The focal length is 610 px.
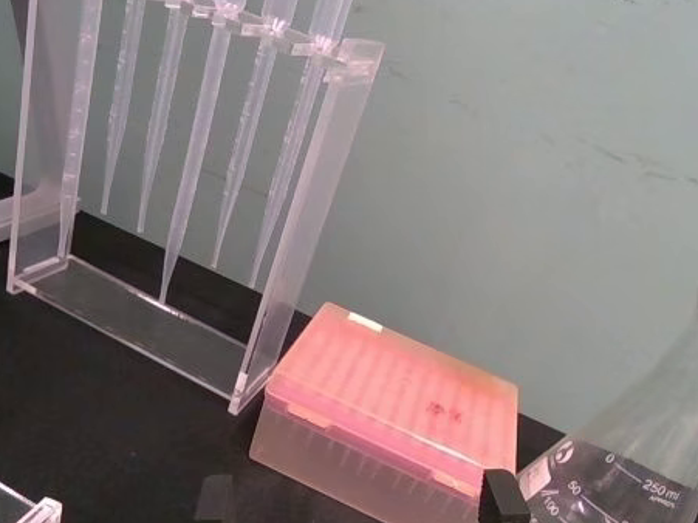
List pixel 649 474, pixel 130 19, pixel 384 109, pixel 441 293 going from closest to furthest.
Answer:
pixel 649 474
pixel 130 19
pixel 384 109
pixel 441 293

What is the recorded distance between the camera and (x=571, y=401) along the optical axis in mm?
716

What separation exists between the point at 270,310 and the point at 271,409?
0.159ft

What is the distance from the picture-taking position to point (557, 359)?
0.701 meters

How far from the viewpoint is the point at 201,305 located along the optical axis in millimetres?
393

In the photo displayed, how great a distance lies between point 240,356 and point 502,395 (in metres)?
0.146

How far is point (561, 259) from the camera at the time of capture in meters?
0.658

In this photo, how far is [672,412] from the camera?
251 millimetres

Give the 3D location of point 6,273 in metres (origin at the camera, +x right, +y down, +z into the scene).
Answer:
(-0.204, 0.007, 0.350)

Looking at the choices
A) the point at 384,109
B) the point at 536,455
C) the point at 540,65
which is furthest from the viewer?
the point at 384,109

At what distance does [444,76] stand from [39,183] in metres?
0.424

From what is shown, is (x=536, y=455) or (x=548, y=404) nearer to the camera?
(x=536, y=455)

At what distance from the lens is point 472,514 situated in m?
0.264

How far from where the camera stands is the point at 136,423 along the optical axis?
28.2 centimetres

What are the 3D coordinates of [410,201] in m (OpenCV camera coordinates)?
(0.067, -0.064, 0.677)

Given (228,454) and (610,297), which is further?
(610,297)

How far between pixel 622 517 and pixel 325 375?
5.50 inches

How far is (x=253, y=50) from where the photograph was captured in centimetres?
67.0

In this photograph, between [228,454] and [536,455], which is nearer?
[228,454]

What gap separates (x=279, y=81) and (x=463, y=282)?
30.1 cm

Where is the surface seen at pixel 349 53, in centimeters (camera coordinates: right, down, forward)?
(0.0, -8.4, 25.2)

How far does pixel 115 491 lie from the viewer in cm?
24.6

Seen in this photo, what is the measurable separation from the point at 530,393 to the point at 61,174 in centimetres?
57.8
